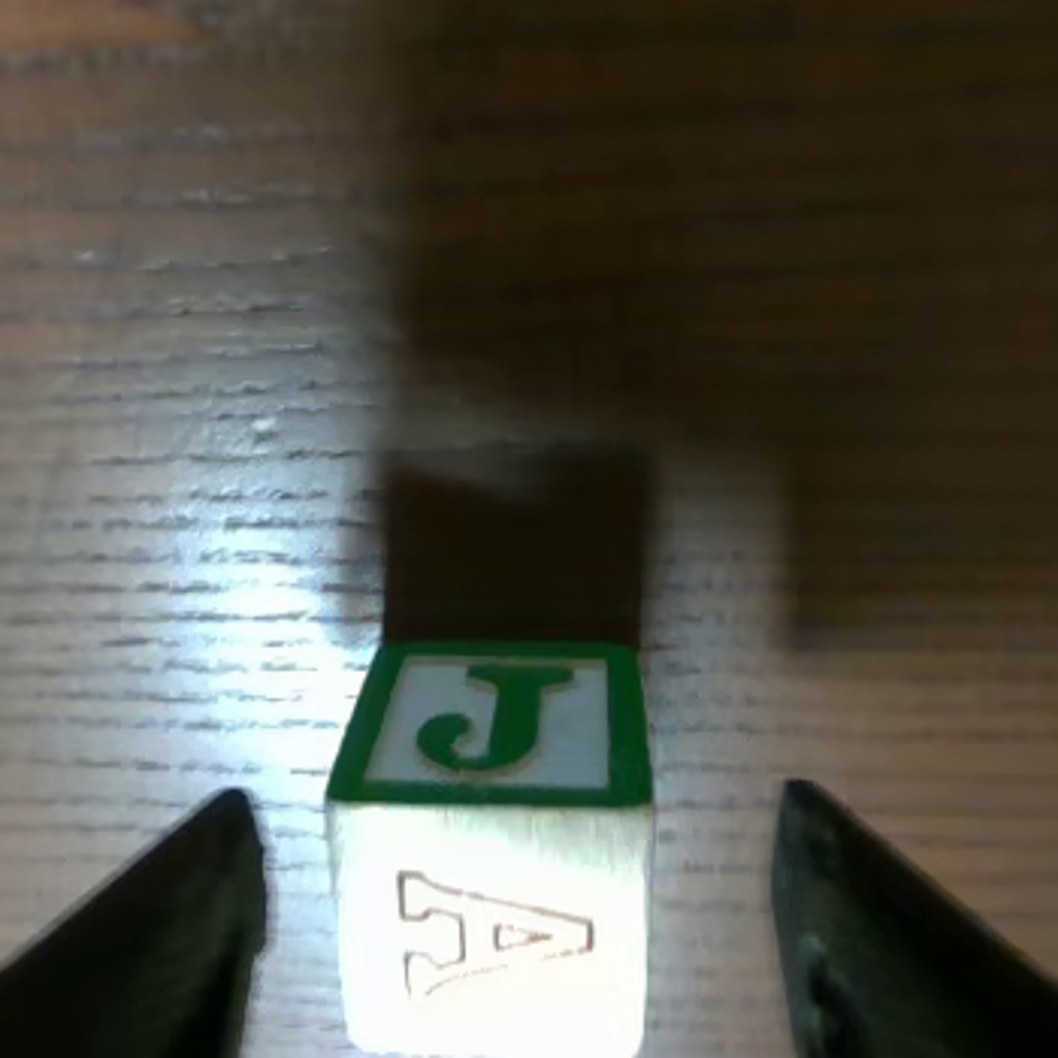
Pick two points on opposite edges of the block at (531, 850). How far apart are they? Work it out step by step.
Real span ≈ 2.9 cm
Edge pixels: (334, 850), (648, 850)
Span in pixels = 648 - 334 = 314 px
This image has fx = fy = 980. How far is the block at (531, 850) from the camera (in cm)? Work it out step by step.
Depth = focal length * real span / span in pixels = 980 * 2.9 / 314 = 9.1 cm
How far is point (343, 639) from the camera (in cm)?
11.4
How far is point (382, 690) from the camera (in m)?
0.10
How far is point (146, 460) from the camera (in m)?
0.11
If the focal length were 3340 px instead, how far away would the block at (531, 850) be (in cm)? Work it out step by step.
Depth = focal length * real span / span in pixels = 3340 * 2.9 / 314 = 30.8 cm
